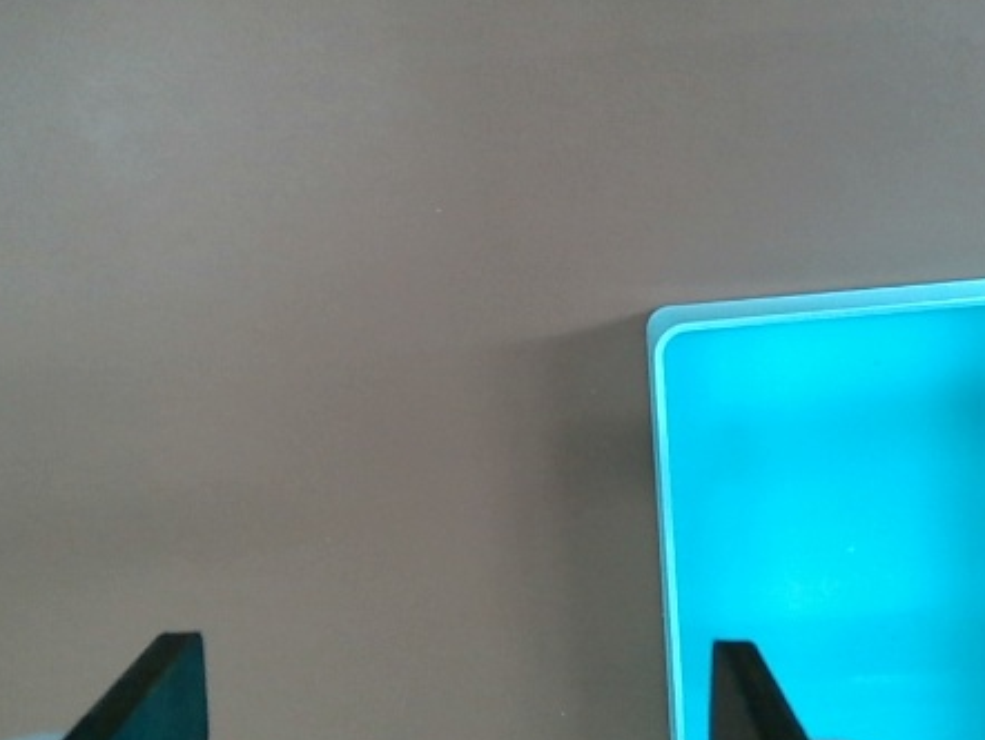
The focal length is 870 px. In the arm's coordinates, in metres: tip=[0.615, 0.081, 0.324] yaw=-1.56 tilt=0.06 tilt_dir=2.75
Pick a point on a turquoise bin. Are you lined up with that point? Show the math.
Turquoise bin: pixel (925, 480)
Where the gripper would land: (511, 349)
Gap right in the picture ≈ 0.242 m
Gap up in the picture ≈ -0.081 m
Picture right, in the arm's axes = (cos(yaw), sin(yaw)) = (cos(-1.56), sin(-1.56)) = (0.011, -1.000)
Picture up, in the arm's axes = (-sin(yaw), cos(yaw)) = (1.000, 0.011)
Move = gap right * picture right + gap up * picture up = 0.242 * (0.011, -1.000) + (-0.081) * (1.000, 0.011) = (-0.078, -0.243) m
Goal = tip + move = (0.615, 0.081) + (-0.078, -0.243) = (0.537, -0.162) m
Length of the move = sqrt((-0.078)^2 + (-0.243)^2) = 0.255 m
Lined up (within 0.02 m)? 0.255 >= 0.02, so no
